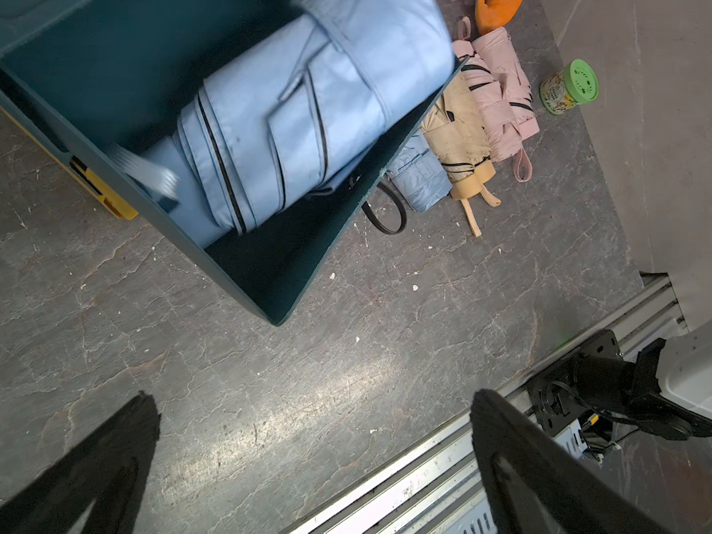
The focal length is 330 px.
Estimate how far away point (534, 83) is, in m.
0.56
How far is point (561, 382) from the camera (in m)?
0.45
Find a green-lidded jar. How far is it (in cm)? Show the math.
Location: (572, 88)
Edge pixels: (558, 72), (579, 104)
Size in the image = sqrt((579 - 558)^2 + (104 - 72)^2) = 38 px
True size: about 5.9 cm
Distance = focal length * true size / size in the image = 330 * 5.9 / 38 = 51.2 cm
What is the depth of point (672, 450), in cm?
52.8
